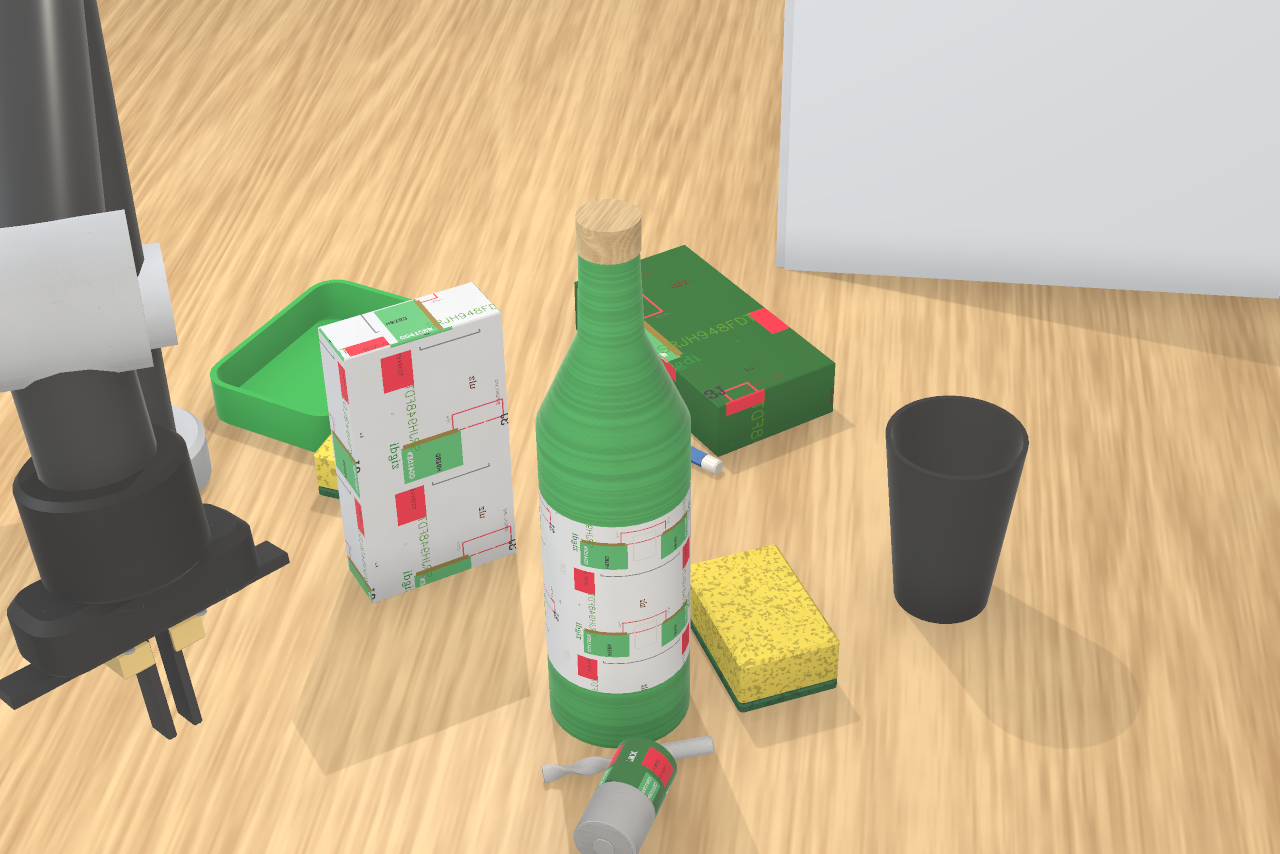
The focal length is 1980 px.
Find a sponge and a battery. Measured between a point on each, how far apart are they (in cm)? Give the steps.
Sponge: pixel (761, 629), depth ≈ 106.4 cm
Battery: pixel (626, 799), depth ≈ 97.0 cm
Offset across the image ≈ 10.3 cm
Depth offset = 106.4 - 97.0 = 9.4 cm
Total distance = √(offset across the image² + depth offset²) = √(10.3² + 9.4²) = 13.9 cm
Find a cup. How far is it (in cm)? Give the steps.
Position in the image: (948, 509)
Edge pixels: (957, 396), (957, 622)
Size in pixels = 622 - 396 = 226 px
Real size ≈ 12.8 cm
Distance = focal length × real size / size in pixels = 1980 × 12.8 / 226 = 112.1 cm
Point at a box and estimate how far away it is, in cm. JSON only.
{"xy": [729, 354], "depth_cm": 127.0}
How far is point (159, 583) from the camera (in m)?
0.78
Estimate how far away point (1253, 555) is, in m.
1.16
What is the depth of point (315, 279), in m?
1.43
